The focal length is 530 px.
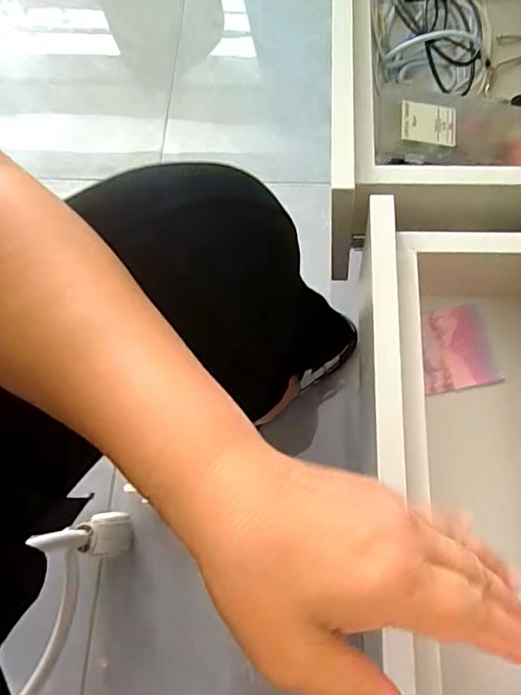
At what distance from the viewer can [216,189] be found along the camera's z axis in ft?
1.159

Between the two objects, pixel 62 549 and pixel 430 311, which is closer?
pixel 430 311

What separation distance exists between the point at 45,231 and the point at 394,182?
274 millimetres

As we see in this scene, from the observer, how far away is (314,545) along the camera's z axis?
19.8cm

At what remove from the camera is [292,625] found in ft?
0.635

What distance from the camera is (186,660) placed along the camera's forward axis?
26.73 inches

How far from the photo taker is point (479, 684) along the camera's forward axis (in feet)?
1.518

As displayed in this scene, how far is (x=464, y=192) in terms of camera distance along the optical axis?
40.9 centimetres

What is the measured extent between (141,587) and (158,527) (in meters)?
0.067

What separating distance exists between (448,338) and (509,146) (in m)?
0.221

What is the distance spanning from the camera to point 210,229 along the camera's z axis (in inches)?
15.20

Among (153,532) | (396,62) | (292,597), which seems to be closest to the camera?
(292,597)

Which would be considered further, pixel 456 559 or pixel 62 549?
pixel 62 549

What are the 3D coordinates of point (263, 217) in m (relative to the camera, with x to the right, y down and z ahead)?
(0.005, -0.094, 0.369)

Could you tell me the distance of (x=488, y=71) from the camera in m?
0.537

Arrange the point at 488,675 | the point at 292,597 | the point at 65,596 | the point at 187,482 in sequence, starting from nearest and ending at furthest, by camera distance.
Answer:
1. the point at 292,597
2. the point at 187,482
3. the point at 488,675
4. the point at 65,596

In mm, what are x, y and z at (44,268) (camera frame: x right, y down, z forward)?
(-93, -37, 253)

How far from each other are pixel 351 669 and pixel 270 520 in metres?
0.059

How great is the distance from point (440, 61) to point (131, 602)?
73.1 cm

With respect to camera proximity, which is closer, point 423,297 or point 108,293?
point 108,293

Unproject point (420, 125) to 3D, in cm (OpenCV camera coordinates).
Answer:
(15.4, -21.4, 46.8)

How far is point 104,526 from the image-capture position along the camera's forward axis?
0.705 m

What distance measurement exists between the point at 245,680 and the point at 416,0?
836mm
